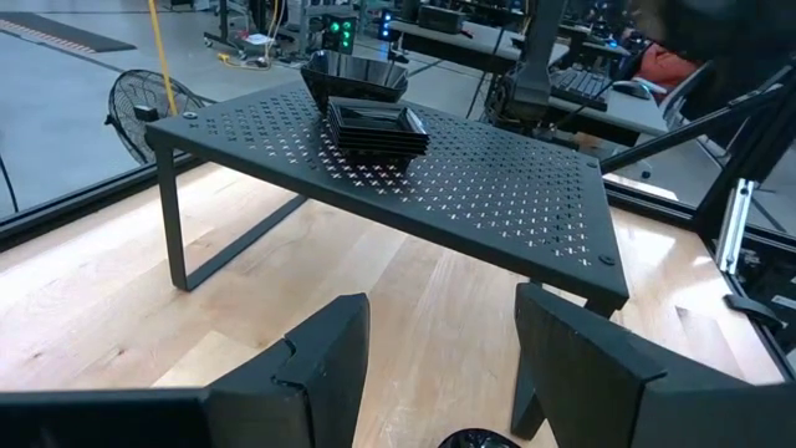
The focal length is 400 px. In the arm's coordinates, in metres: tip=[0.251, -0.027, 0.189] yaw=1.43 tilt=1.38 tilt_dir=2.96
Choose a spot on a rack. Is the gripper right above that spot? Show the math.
Rack: at (473, 187)
Where the gripper would land: below the image
Offset right in the image ≈ 0.053 m
Offset up in the image ≈ 0.183 m
Image right, in the arm's axes = (cos(yaw), sin(yaw)) = (cos(1.43), sin(1.43)) = (0.140, 0.990)
Image up, in the arm's axes = (-sin(yaw), cos(yaw)) = (-0.990, 0.140)
Move = offset right · image right + offset up · image up = 0.053 · (0.140, 0.990) + 0.183 · (-0.990, 0.140) = (-0.174, 0.078) m
New position = tip + move = (0.251, -0.027) + (-0.174, 0.078) = (0.077, 0.051) m
Length of the move = √((-0.174)² + 0.078²) = 0.191 m
Lined up (within 0.02 m)? 0.191 ≥ 0.02, so no
